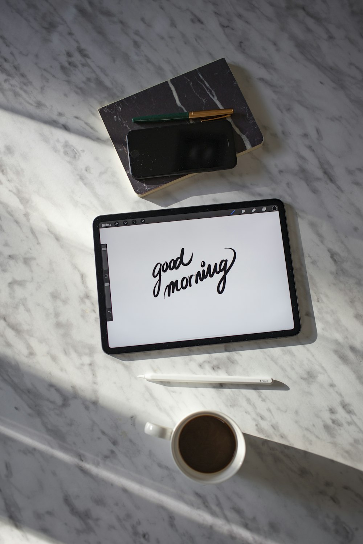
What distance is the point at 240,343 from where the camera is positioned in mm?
705

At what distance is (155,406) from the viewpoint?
0.69 m

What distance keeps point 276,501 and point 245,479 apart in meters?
0.07

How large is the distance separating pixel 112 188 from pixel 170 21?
36cm

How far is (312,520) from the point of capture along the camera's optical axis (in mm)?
662

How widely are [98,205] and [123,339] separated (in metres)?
0.26

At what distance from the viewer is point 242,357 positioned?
2.30 ft

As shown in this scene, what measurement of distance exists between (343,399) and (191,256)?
385 millimetres

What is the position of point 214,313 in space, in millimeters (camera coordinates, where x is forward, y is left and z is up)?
(697, -61, -77)

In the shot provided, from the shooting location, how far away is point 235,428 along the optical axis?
2.02 ft

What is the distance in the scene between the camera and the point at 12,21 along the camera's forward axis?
76cm

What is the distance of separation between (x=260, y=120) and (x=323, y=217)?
231 mm

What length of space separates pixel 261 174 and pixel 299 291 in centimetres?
24

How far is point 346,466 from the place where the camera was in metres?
0.68

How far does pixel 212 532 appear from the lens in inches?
26.0

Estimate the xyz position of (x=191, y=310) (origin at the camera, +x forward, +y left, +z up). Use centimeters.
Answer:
(70, -2, -7)

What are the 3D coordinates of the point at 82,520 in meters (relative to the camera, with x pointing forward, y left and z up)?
(0.66, 0.17, -0.44)

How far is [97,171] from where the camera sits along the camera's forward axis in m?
0.73
